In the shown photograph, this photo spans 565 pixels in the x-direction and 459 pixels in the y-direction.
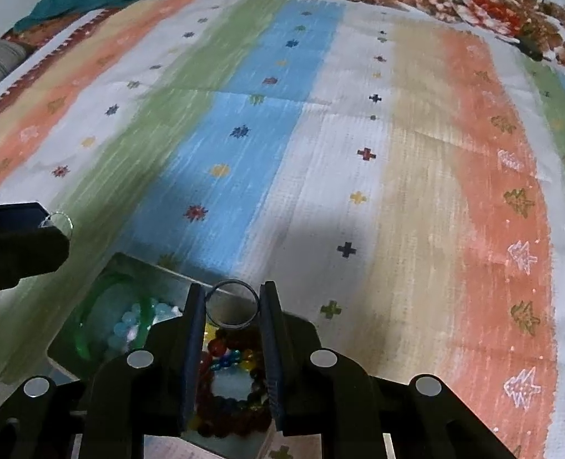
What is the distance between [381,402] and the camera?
0.07 m

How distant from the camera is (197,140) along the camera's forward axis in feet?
1.20

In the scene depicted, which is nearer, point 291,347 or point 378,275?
point 291,347

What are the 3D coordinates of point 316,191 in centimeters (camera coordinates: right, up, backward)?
(3.2, 3.6, -32.4)

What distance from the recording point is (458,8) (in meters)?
0.60

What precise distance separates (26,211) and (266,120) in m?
0.31

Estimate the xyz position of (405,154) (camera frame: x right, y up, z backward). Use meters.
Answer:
(0.136, 0.080, -0.350)

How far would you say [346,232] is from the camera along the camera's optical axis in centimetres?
29.9

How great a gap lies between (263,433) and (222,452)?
0.101 feet

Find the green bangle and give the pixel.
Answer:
(95, 312)

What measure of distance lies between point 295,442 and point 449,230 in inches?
8.99

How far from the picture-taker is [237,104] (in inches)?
15.78

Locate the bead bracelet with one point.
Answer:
(231, 384)

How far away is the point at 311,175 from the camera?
0.33 meters

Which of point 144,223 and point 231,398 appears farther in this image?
point 144,223

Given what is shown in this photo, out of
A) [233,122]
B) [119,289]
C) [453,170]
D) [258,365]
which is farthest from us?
[233,122]

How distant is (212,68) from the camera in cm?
45.2

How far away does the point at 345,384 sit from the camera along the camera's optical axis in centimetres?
7.3

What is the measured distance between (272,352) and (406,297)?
0.21m
